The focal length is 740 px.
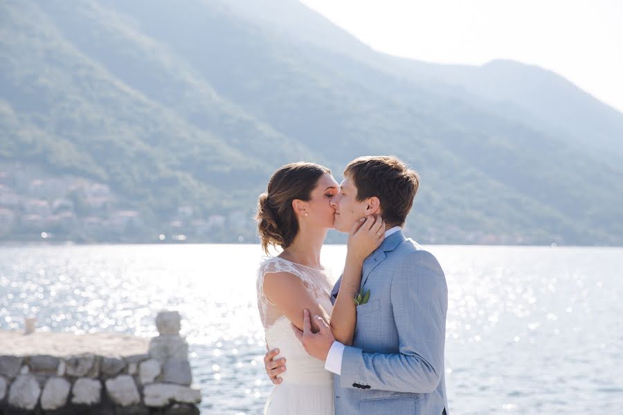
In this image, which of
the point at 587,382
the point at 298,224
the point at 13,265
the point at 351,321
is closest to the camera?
the point at 351,321

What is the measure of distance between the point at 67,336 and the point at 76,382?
1.77 meters

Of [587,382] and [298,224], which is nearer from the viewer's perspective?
[298,224]

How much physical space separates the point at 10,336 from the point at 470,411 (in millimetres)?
10288

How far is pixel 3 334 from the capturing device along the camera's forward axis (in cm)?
1212

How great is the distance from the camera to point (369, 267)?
2.90 meters

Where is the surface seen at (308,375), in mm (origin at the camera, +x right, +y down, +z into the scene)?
(-14, 780, 3422)

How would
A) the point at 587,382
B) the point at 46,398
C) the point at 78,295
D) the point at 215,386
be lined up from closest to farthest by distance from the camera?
the point at 46,398 < the point at 215,386 < the point at 587,382 < the point at 78,295

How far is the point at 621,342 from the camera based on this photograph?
100 ft

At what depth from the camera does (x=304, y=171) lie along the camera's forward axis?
3.52 metres

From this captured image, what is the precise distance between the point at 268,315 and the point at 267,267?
242 mm

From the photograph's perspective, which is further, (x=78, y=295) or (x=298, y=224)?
(x=78, y=295)

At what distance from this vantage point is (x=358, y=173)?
2.91 m

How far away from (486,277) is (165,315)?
66029 millimetres

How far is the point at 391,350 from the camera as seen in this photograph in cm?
279

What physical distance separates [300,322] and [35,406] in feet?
26.3

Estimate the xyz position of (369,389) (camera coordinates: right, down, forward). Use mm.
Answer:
(220, 690, 2799)

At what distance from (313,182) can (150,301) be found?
40547 mm

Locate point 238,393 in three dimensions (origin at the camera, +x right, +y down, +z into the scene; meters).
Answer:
(-1.65, 4.19, 16.61)

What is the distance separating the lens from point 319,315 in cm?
316

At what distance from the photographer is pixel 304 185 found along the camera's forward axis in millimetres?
3523

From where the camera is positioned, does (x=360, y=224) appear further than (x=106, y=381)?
No

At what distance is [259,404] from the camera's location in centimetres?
1549
